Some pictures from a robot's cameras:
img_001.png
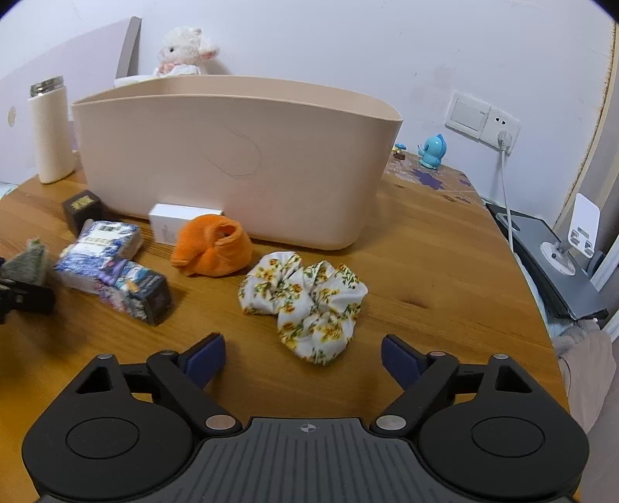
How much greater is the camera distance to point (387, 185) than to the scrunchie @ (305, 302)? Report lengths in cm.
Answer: 20.8 centimetres.
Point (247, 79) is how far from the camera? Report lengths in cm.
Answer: 29.1 centimetres.
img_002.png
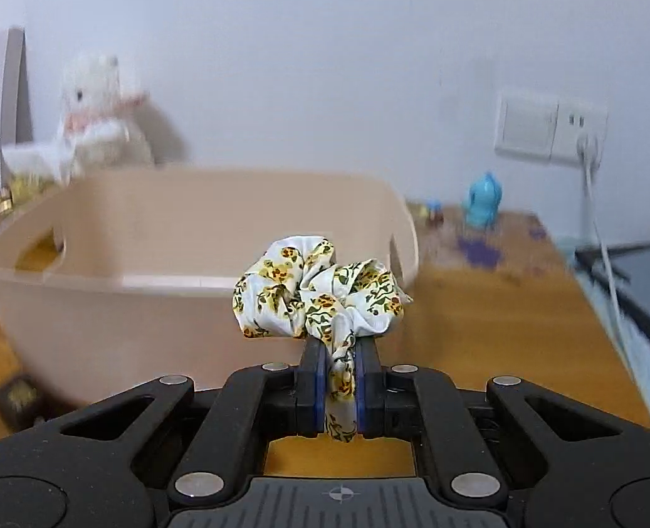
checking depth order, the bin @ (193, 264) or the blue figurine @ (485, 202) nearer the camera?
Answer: The bin.
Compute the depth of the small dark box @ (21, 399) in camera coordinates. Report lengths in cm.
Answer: 25.2 centimetres.
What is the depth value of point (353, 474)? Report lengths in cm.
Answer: 25.7 centimetres.
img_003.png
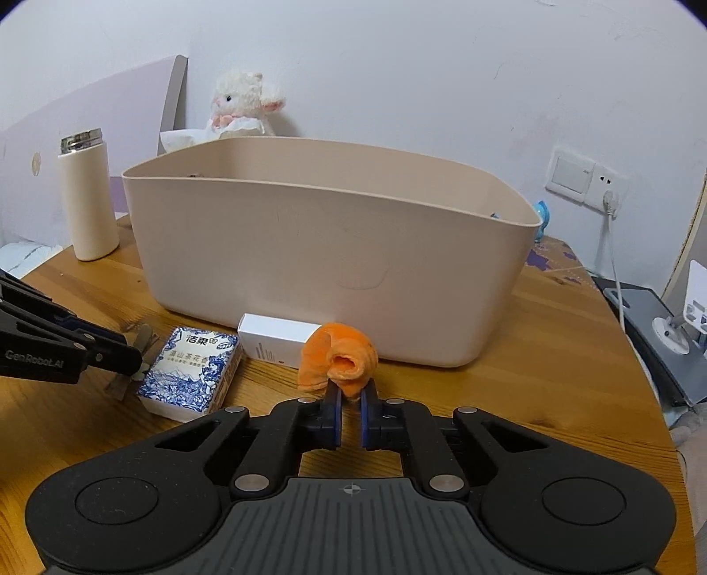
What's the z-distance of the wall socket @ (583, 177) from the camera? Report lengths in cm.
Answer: 44.6 centimetres.
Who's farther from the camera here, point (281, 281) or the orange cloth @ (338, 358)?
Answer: Point (281, 281).
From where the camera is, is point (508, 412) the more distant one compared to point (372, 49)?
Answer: No.
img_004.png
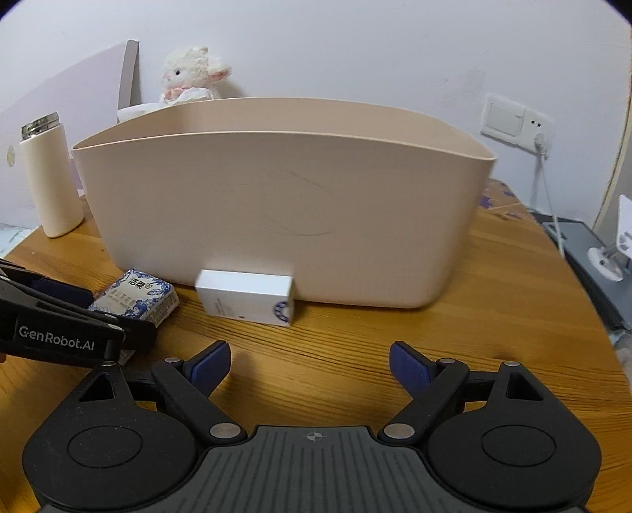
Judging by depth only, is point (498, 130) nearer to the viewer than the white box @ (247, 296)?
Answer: No.
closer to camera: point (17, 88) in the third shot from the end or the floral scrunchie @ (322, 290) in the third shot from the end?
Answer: The floral scrunchie @ (322, 290) in the third shot from the end.
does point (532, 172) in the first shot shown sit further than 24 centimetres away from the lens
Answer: Yes.
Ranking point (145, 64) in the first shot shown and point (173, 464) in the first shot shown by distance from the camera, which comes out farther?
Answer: Point (145, 64) in the first shot shown.
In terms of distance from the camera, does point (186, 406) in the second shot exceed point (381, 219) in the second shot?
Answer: No.
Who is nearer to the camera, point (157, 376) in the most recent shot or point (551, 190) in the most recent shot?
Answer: Point (157, 376) in the most recent shot.
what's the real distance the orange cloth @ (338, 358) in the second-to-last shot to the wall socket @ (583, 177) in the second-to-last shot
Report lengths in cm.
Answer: 58.1 centimetres.
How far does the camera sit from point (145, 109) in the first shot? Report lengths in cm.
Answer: 14.7 centimetres.
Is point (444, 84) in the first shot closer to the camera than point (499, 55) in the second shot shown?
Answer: Yes.
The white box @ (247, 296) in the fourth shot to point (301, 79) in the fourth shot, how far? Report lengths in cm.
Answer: 48.4 centimetres.
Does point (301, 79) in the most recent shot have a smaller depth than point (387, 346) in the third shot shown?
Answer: No.
